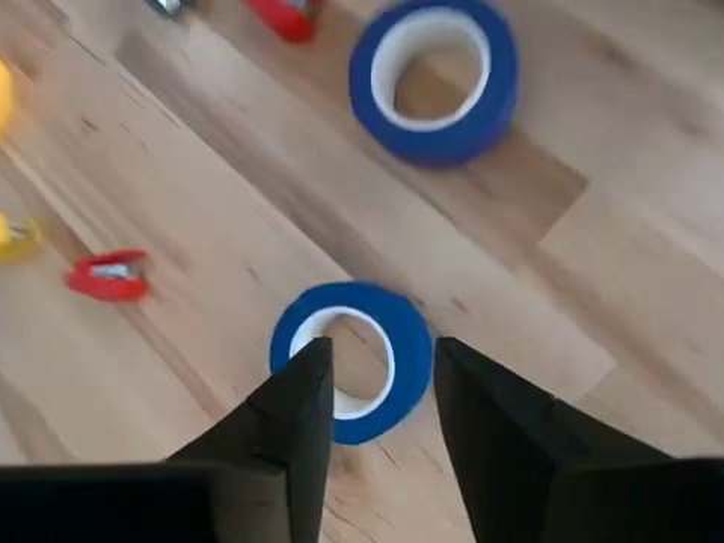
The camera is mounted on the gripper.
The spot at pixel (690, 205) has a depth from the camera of 17.1 cm.
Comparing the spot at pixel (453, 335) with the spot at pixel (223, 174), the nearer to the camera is the spot at pixel (453, 335).
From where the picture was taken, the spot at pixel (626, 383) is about 17.6 cm away.
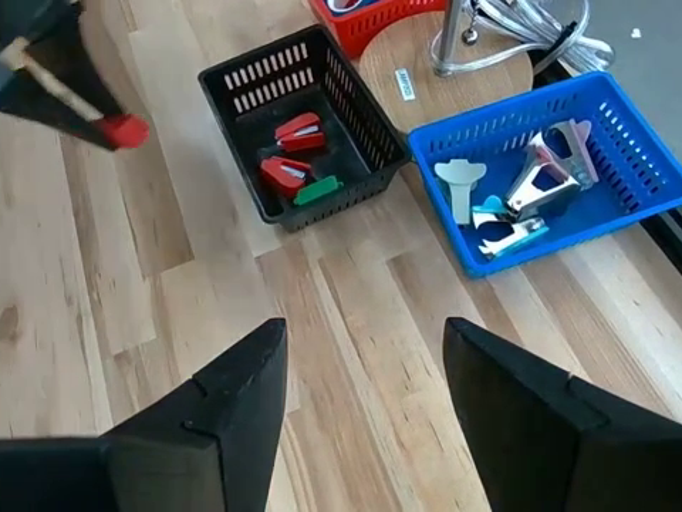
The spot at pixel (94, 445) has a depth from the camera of 3.5 cm.
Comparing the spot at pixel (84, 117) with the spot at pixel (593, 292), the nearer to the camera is the spot at pixel (84, 117).
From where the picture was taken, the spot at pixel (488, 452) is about 8.4 cm away.
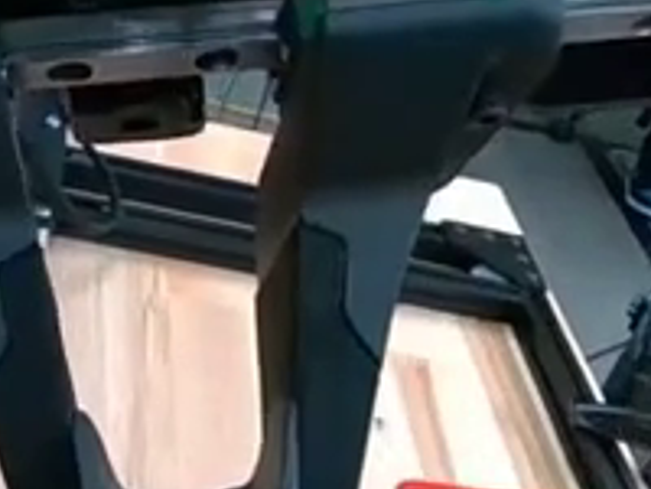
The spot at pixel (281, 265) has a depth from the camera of 13.9 cm.
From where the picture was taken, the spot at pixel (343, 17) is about 12.7 cm away.
